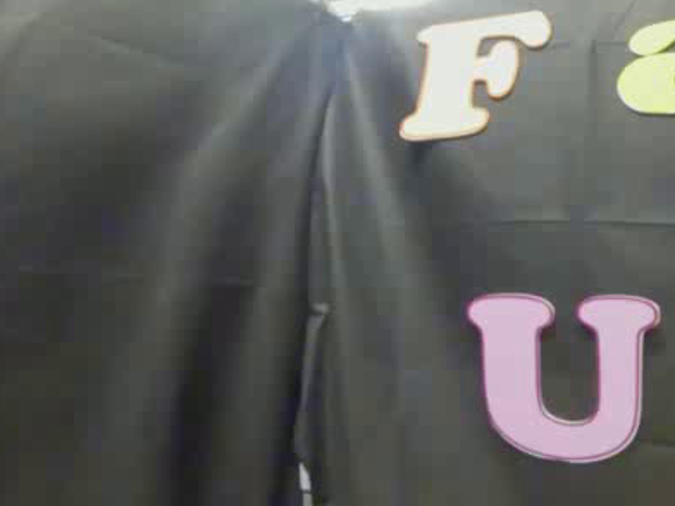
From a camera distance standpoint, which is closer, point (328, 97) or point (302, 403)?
point (302, 403)

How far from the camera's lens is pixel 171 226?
95.9 cm

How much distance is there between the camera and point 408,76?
1.105 meters

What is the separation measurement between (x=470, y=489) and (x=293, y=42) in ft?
3.567

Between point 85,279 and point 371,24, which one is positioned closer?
point 85,279

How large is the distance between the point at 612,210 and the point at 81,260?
2.733ft

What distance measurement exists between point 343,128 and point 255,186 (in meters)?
0.230

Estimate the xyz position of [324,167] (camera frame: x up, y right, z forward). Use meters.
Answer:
(0.199, -0.036, 1.155)

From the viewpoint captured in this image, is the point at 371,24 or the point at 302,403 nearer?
the point at 302,403

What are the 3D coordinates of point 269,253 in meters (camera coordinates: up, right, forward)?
(0.003, -0.131, 1.077)

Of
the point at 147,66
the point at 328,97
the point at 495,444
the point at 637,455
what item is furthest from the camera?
the point at 328,97

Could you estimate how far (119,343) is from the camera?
86.3 centimetres

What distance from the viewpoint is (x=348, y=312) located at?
3.359ft

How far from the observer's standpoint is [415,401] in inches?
35.80

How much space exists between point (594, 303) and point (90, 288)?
788mm

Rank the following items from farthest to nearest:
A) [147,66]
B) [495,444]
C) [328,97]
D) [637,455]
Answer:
1. [328,97]
2. [147,66]
3. [495,444]
4. [637,455]

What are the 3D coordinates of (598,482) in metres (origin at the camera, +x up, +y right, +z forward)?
(-0.390, 0.375, 0.703)

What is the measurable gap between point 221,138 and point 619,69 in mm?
713

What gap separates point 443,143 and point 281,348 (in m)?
0.516

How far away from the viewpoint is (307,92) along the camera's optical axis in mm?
1186

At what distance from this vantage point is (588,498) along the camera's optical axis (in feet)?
2.319

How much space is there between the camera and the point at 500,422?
819 mm

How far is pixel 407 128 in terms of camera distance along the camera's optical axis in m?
1.063
